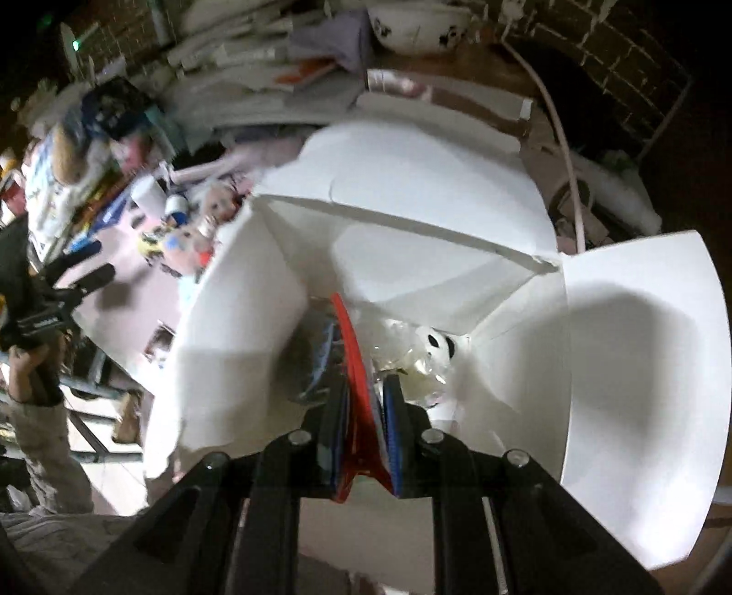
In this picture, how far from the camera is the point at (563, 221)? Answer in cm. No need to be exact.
22 centimeters

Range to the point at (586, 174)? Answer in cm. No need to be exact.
23 centimeters

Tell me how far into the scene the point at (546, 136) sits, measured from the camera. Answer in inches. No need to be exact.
8 inches

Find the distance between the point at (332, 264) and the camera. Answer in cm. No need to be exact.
17 centimeters

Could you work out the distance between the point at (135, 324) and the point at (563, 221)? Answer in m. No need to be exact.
0.47 meters

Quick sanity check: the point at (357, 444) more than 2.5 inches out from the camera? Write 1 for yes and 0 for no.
1

